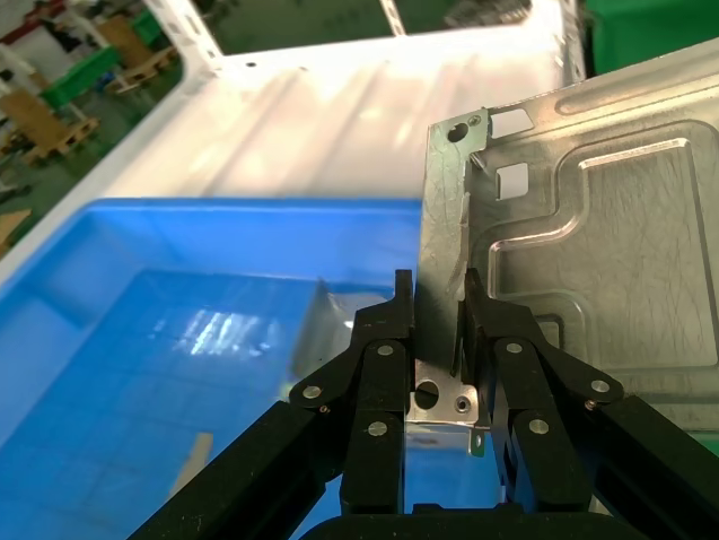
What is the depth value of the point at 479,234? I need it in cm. Looks like 18.3 centimetres.
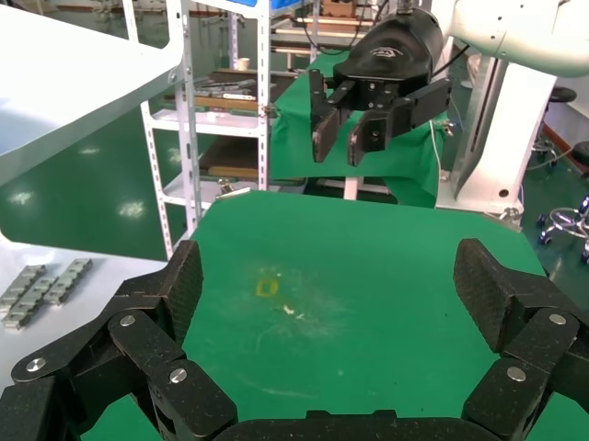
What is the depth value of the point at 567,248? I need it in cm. Looks like 221.2 centimetres.
